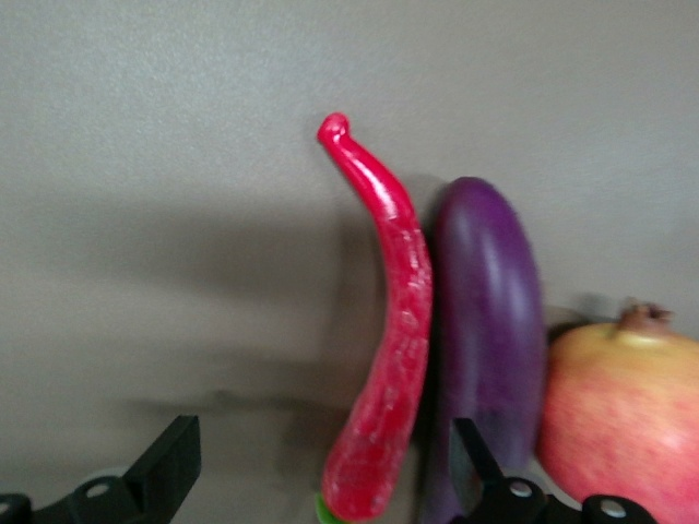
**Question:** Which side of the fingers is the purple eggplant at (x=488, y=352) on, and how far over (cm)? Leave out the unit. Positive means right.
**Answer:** 6.0

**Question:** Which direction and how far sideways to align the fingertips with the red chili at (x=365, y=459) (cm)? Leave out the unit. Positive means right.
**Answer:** 1.5

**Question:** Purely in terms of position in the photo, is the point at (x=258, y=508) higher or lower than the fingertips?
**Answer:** lower

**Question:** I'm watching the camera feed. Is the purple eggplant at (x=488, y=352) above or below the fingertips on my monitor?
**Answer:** above

